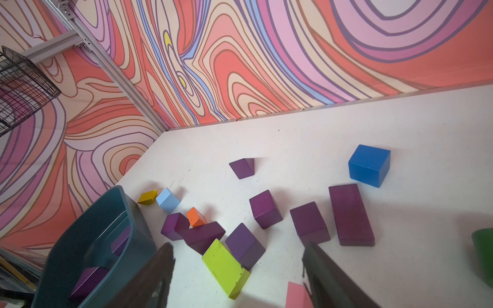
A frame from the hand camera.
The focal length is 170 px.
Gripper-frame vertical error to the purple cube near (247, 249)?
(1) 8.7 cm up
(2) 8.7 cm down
2
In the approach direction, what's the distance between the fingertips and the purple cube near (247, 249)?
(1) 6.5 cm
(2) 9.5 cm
1
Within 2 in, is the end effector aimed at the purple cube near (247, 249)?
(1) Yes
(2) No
2
